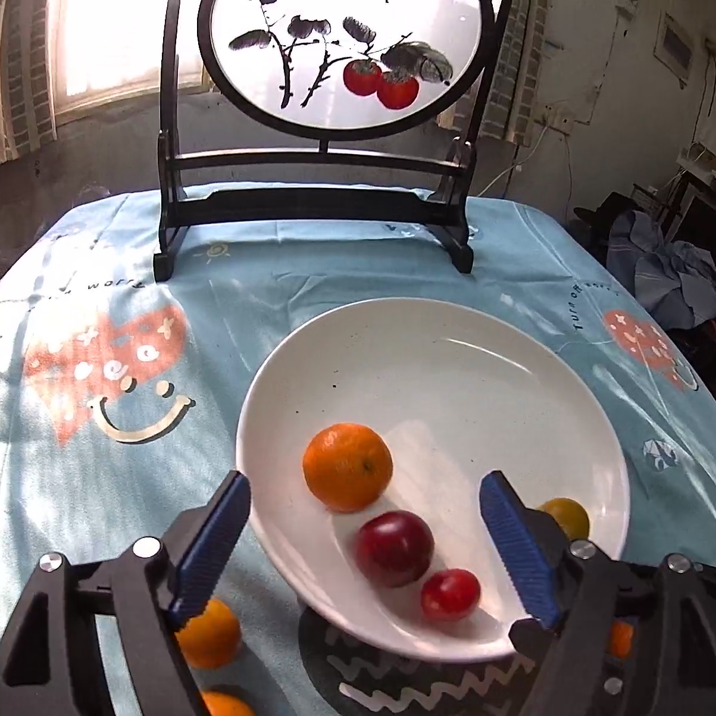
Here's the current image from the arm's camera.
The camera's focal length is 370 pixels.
The breadth of the orange fruit at x=349, y=466 is about 4.6 centimetres.
Out of the small red tomato at x=451, y=592 and the orange fruit at x=349, y=466, the one further from the camera is the orange fruit.
